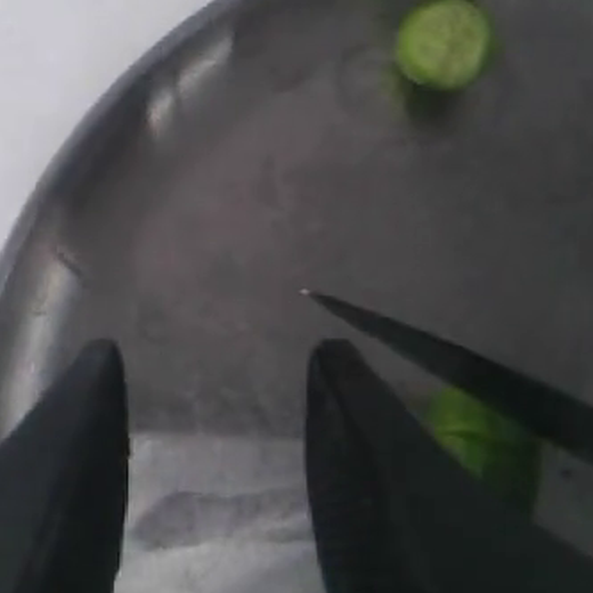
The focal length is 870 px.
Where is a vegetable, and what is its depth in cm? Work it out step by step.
Pixel: (442, 54)
Edge pixels: (398, 35), (488, 50)
Size in the image = √((488 - 398)² + (50 - 35)²) = 91 px
Physical size ≈ 2.1 cm
Distance = focal length × physical size / size in the image = 870 × 2.1 / 91 = 20.1 cm
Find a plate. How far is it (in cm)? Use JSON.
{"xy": [568, 218], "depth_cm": 21.1}
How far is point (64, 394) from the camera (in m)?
0.099
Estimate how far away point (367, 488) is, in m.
0.083
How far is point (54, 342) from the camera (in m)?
0.206
